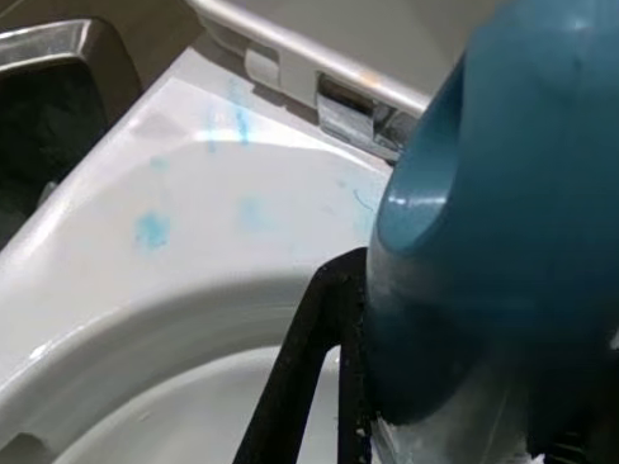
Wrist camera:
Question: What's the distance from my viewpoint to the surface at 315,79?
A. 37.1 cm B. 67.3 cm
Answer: A

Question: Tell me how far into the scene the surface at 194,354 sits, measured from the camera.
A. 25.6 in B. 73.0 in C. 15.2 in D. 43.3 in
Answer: C

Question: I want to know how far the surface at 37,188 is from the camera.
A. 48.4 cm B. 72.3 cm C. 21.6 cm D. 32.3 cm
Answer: B

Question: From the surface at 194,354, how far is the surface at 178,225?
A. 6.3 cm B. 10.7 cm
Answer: A

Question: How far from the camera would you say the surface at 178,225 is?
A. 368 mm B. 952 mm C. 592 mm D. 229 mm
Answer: A

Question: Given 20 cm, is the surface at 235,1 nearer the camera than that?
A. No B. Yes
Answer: A

